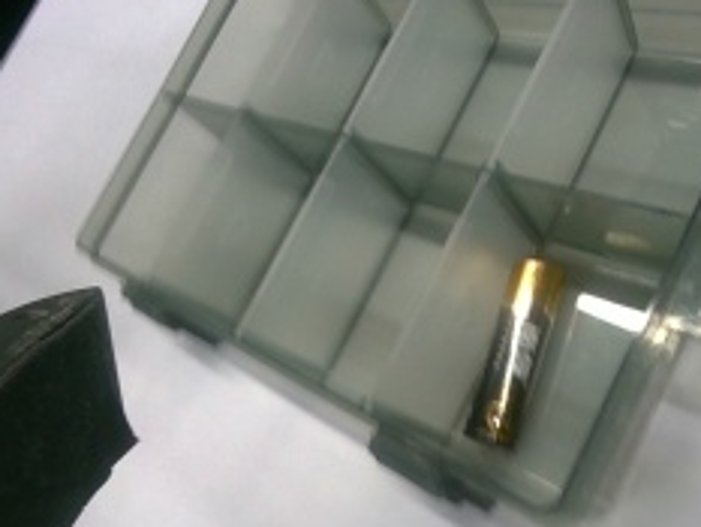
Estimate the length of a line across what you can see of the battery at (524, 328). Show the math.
Actual size ≈ 4.9 cm
Edges: (488, 444), (546, 260)
Apparent size = √((546 - 488)² + (444 - 260)²) = 193 px
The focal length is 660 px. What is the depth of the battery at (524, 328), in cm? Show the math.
Distance = focal length × actual size / apparent size = 660 × 4.9 / 193 = 16.8 cm
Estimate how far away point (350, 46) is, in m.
0.236
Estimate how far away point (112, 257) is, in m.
0.234
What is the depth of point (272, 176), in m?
0.228
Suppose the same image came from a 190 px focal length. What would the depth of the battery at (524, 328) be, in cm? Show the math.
Distance = focal length × actual size / apparent size = 190 × 4.9 / 193 = 4.8 cm
